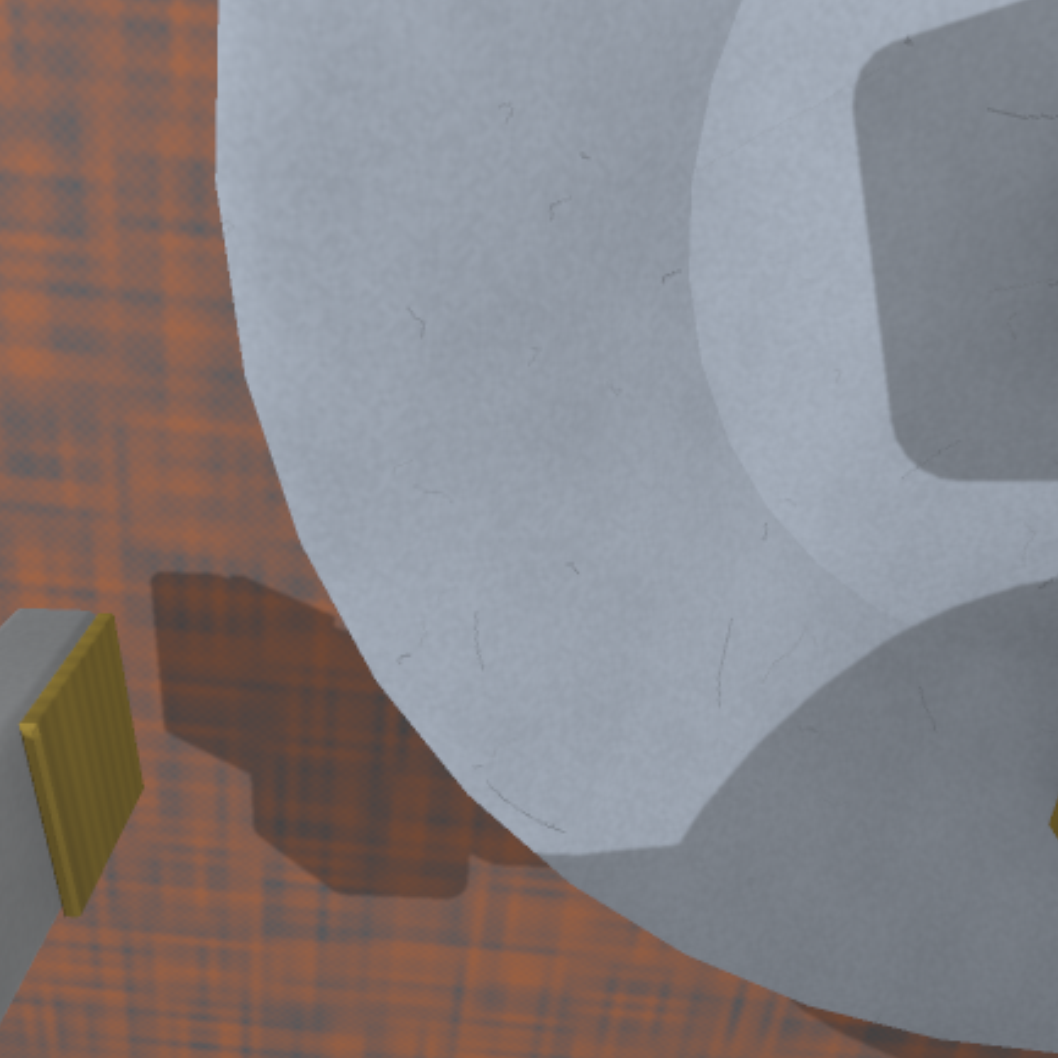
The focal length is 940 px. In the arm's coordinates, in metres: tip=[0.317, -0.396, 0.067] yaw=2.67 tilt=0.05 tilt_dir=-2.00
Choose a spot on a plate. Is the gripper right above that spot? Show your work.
Plate: pixel (780, 338)
Going straight down, the gripper lands at: (591, 648)
Error right in the image ≈ 0.015 m
Error up in the image ≈ 0.038 m
Image right, in the arm's axes = (cos(yaw), sin(yaw)) = (cos(2.67), sin(2.67)) = (-0.891, 0.454)
Image up, in the arm's axes = (-sin(yaw), cos(yaw)) = (-0.454, -0.891)
Move = error right × image right + error up × image up = 0.015 × (-0.891, 0.454) + 0.038 × (-0.454, -0.891) = (-0.031, -0.027) m
Goal = tip + move = (0.317, -0.396) + (-0.031, -0.027) = (0.286, -0.423) m
Distance to move = √((-0.031)² + (-0.027)²) = 0.041 m
Lined up (within 0.02 m)? 0.041 ≥ 0.02, so no
